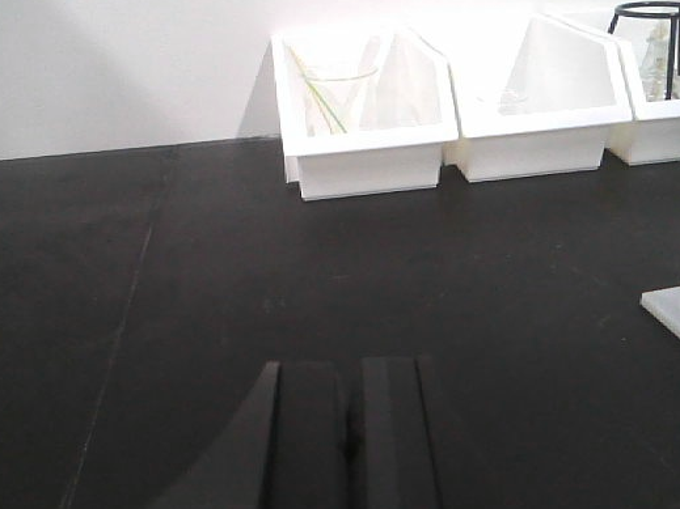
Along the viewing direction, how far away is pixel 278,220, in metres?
0.574
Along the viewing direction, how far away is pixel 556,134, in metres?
0.595
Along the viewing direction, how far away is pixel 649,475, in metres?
0.308
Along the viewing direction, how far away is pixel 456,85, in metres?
0.580
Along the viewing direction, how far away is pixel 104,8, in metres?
0.705
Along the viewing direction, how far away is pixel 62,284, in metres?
0.501
